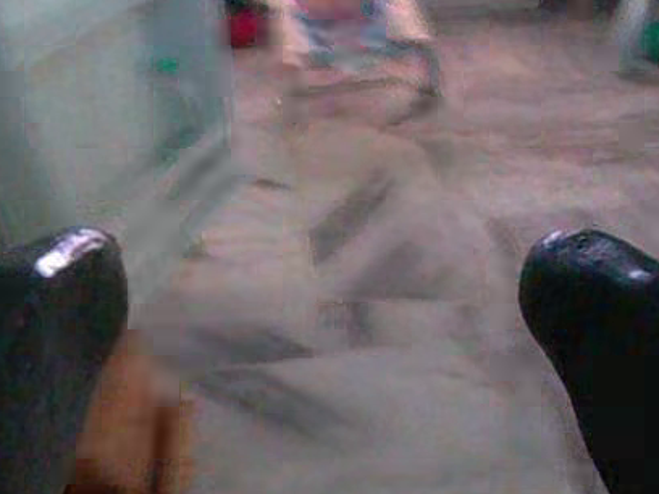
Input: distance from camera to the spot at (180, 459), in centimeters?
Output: 92.4
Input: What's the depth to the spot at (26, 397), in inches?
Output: 2.7
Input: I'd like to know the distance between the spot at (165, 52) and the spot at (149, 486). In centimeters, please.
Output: 58.4
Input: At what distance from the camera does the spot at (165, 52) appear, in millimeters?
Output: 883
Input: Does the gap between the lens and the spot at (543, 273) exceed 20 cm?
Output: No
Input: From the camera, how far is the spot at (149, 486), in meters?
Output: 0.868
